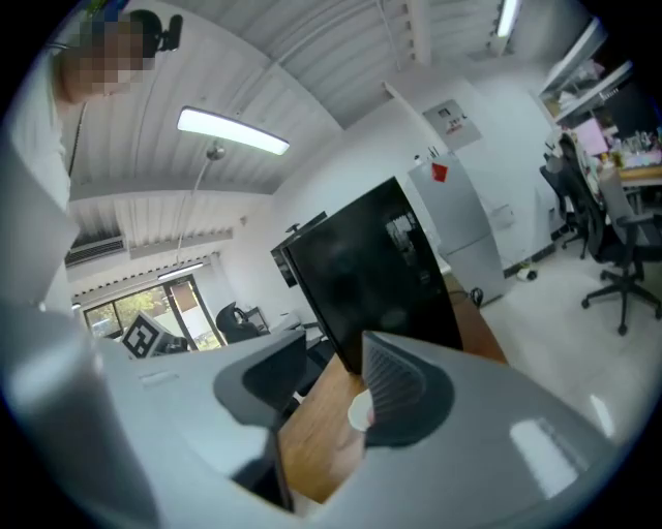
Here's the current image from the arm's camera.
Looking at this photo, what's the depth of the surface at 191,305?
A: 354.3 cm B: 50.7 cm C: 97.0 cm D: 185.4 cm
Answer:
A
Would the surface at 206,261 be more than 600 cm from the camera in this shot?
A: No B: Yes
Answer:
A
Which is further into the scene, the surface at 380,318 or the surface at 449,217?
A: the surface at 449,217 B: the surface at 380,318
Answer:
A
Depth to the surface at 243,335, please.
A: 188.4 cm B: 297.1 cm C: 119.5 cm D: 75.8 cm
Answer:
D
What's the z-distance of the surface at 294,146 from the camera?
A: 656.0 cm B: 363.0 cm C: 200.9 cm
Answer:
C
What distance separates the surface at 446,207 from the camera?
A: 225.9 cm B: 115.6 cm C: 863.5 cm D: 441.7 cm
Answer:
B
How far is the surface at 446,207 located from the surface at 243,335?
A: 342.2 cm B: 179.4 cm
Answer:
B
